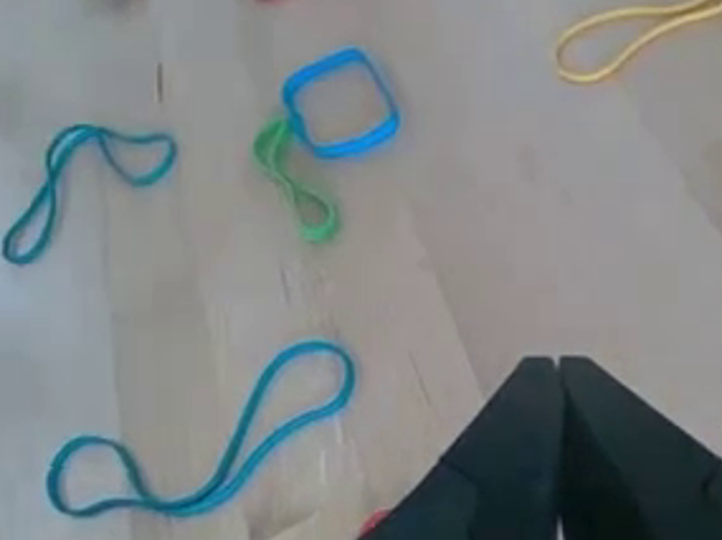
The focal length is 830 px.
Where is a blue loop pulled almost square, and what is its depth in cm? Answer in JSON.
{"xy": [343, 148], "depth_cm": 35.0}
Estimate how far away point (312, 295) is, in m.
0.320
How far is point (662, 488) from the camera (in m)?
0.070
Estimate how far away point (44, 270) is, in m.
0.390
